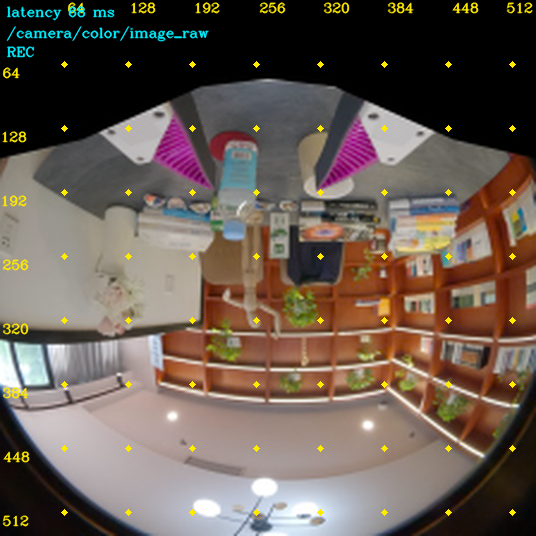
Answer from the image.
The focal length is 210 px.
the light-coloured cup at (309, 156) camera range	1 ft
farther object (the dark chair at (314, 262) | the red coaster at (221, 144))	the dark chair
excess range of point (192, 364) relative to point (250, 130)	8 ft
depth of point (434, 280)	5 ft
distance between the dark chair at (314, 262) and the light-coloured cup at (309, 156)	3 ft
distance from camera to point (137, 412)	6 ft
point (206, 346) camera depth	8 ft
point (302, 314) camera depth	8 ft
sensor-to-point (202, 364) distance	8 ft
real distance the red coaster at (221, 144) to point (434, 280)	7 ft
